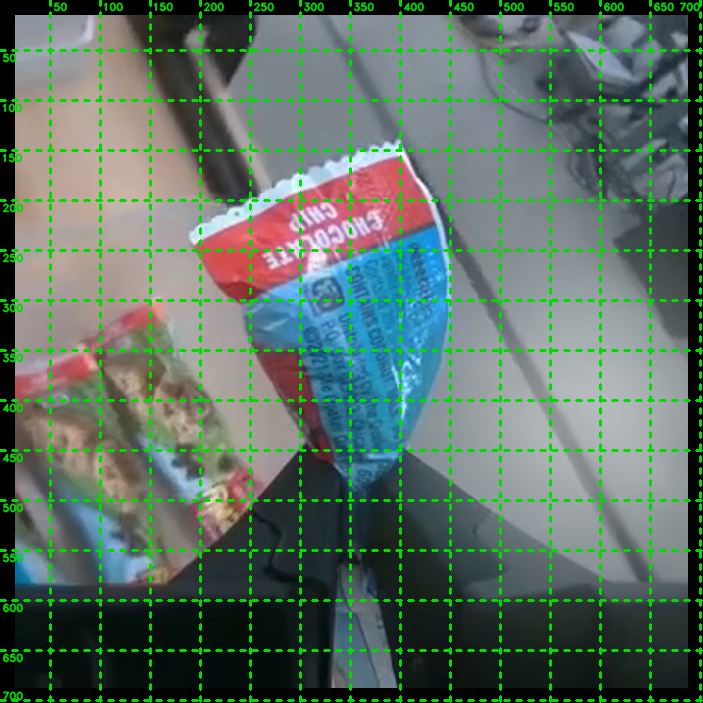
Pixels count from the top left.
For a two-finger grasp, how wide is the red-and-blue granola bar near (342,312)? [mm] 30 mm
